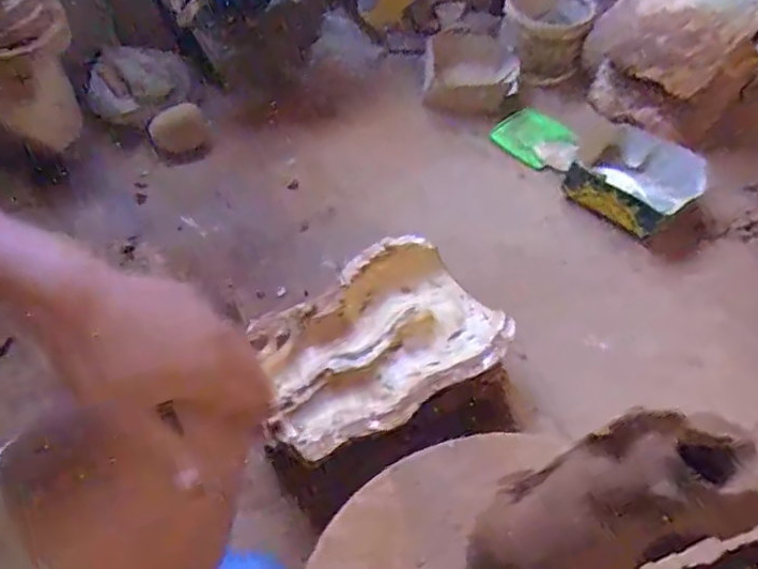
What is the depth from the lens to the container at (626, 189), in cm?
116.7
